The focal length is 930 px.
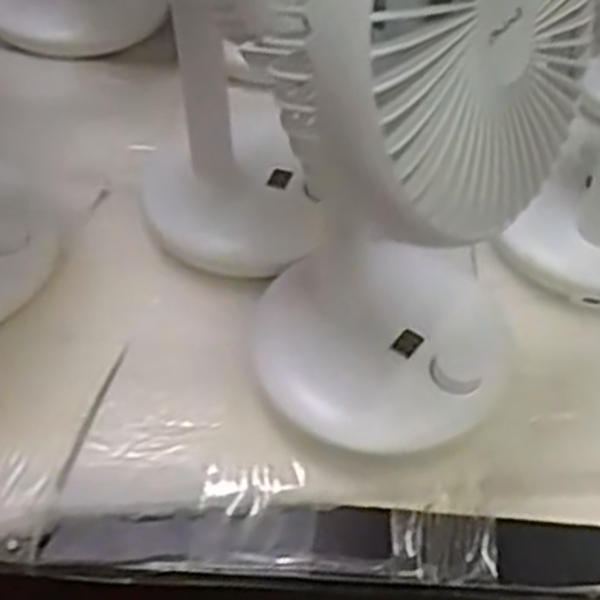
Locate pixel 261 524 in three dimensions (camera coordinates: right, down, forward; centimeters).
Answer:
(-1.4, 8.7, 37.0)

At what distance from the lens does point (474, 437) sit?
374 mm

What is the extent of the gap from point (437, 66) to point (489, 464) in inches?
7.61

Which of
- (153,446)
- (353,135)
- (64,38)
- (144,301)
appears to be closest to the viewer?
(353,135)

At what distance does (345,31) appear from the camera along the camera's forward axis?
0.22m

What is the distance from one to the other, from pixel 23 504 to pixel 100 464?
31mm

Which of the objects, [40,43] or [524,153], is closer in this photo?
[524,153]

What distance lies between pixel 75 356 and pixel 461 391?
0.17 metres

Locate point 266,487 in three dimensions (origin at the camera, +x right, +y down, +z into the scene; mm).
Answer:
(-13, 75, 380)

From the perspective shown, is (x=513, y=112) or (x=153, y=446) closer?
(x=513, y=112)

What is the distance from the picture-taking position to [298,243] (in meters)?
0.43

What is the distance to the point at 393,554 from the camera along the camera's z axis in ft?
1.19

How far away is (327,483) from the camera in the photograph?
37.8 cm

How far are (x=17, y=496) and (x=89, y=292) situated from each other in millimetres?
99

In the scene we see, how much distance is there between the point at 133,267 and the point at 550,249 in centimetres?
19.7

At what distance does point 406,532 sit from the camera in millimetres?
367

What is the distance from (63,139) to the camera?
51.5 centimetres

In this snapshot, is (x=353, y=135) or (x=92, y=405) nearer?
(x=353, y=135)

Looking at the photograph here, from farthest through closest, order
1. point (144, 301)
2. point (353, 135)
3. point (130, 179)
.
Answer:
1. point (130, 179)
2. point (144, 301)
3. point (353, 135)

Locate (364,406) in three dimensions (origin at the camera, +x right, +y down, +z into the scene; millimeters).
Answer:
(27, 44, 382)

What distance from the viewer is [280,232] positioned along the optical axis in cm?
43.7

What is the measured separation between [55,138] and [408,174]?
322 millimetres

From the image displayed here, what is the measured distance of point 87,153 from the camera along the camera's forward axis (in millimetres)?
510
